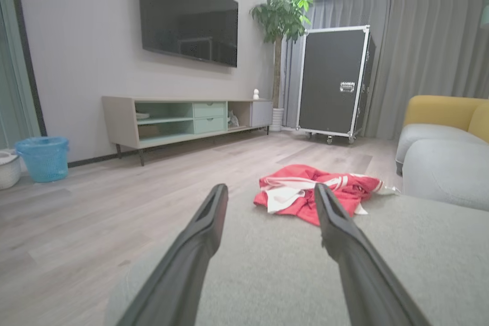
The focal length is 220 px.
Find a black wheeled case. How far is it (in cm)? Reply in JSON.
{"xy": [335, 81], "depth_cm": 256.8}
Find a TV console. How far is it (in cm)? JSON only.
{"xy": [183, 119], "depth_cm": 195.9}
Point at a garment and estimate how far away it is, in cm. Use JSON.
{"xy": [306, 207], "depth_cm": 39.2}
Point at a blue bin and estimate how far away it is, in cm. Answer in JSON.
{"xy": [42, 159], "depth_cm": 126.9}
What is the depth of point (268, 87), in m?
3.652
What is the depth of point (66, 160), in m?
1.425
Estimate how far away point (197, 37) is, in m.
2.155
